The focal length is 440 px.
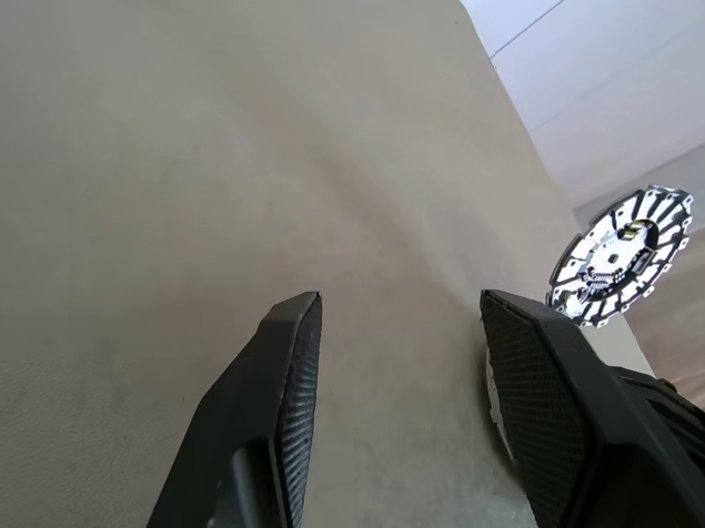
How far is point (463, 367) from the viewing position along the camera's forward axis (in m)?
0.216

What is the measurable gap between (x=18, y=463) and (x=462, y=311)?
20.4 centimetres

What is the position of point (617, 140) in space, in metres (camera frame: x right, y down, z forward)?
(0.548, -0.256, 0.896)

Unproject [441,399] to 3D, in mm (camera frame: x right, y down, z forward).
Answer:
(39, 59, 190)

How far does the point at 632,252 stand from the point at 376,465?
14.2 centimetres

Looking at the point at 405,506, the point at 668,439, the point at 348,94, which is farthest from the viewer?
the point at 348,94

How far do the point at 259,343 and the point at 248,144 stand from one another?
11.6cm

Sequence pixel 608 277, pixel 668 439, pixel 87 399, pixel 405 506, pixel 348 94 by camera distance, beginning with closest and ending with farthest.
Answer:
pixel 668 439 < pixel 87 399 < pixel 405 506 < pixel 608 277 < pixel 348 94

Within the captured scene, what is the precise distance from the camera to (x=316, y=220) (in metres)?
0.185

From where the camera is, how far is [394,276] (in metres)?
0.209

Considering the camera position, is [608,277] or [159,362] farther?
[608,277]

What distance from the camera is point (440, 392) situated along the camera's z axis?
0.192m

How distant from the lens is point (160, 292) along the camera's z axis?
0.116 meters

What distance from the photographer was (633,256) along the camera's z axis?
0.627 ft

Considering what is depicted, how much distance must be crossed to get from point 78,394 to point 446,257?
0.667 ft

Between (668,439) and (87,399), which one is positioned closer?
(668,439)

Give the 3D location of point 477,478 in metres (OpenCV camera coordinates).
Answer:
(0.053, 0.091, 0.183)

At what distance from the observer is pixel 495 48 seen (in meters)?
0.747

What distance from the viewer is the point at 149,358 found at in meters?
0.106

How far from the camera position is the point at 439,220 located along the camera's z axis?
27.4cm

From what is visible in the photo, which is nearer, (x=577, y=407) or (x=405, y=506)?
(x=577, y=407)

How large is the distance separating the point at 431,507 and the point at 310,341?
0.099 m

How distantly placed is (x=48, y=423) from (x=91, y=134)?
0.080 meters
